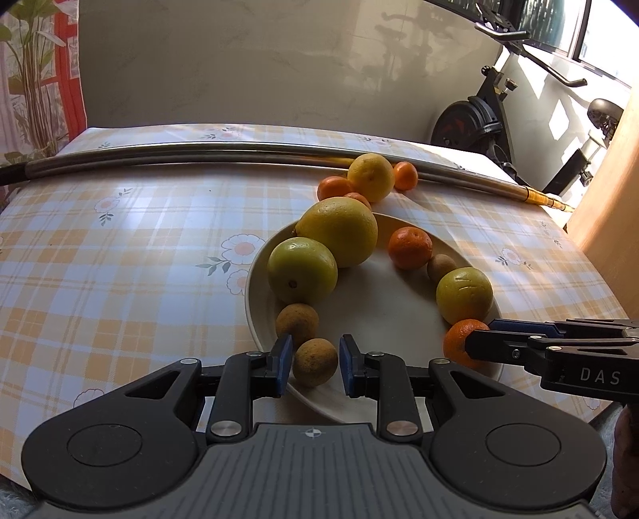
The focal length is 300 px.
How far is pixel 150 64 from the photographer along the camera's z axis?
1.03 metres

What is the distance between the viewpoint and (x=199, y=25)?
959mm

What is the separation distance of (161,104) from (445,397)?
5.368 ft

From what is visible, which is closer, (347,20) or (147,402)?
(147,402)

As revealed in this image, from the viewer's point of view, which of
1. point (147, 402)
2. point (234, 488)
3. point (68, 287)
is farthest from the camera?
point (68, 287)

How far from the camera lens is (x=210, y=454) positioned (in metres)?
0.05

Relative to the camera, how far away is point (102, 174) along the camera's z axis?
296mm

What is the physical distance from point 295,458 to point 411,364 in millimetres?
159

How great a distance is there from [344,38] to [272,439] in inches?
61.62

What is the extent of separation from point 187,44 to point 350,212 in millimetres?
1442

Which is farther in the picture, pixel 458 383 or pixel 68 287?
pixel 68 287

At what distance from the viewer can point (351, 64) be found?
1214 mm

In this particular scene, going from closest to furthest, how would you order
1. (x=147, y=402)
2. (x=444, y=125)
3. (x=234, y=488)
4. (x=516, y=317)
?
1. (x=234, y=488)
2. (x=147, y=402)
3. (x=516, y=317)
4. (x=444, y=125)

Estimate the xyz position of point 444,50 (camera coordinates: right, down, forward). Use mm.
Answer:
(681, -1148, 1137)

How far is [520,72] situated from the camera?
0.93m

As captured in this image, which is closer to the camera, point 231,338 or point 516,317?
point 231,338

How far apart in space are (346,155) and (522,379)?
0.32 m

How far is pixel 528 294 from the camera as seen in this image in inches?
10.22

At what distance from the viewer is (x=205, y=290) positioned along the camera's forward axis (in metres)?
0.21

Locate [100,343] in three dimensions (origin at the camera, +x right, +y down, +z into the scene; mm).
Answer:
(-142, 49, 156)

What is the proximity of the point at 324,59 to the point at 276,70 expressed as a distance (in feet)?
0.79

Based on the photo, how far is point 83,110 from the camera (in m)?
0.64

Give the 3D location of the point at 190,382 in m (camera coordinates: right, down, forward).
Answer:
(-0.038, 0.034, 0.081)
